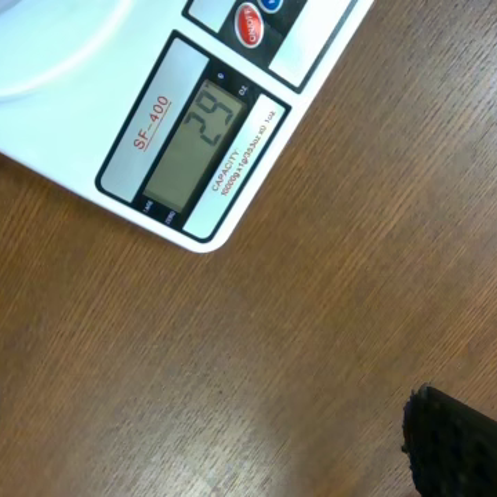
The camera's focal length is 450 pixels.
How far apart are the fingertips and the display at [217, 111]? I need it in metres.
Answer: 0.122 m
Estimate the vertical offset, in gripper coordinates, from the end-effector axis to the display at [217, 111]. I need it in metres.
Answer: up by 0.043 m
